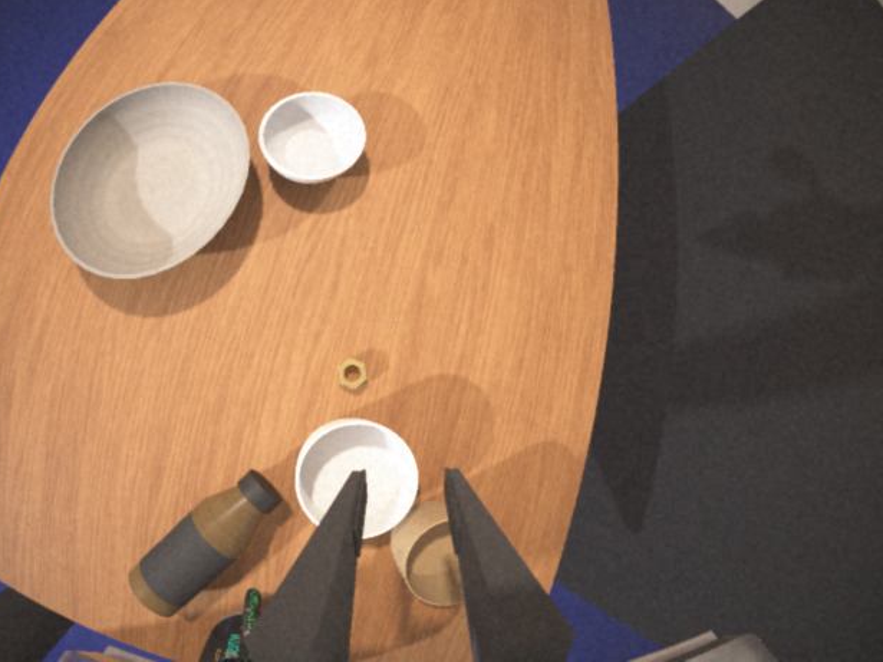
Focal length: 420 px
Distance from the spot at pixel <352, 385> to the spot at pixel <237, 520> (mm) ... 122
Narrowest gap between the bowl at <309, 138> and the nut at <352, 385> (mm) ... 130
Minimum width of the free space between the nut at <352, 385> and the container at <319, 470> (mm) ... 21
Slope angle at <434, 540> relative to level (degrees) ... 0
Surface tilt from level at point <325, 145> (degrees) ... 1
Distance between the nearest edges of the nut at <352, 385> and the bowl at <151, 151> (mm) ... 124
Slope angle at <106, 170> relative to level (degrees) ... 29
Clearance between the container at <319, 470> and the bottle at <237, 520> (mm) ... 13
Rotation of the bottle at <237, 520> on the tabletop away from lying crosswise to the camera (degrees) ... 45
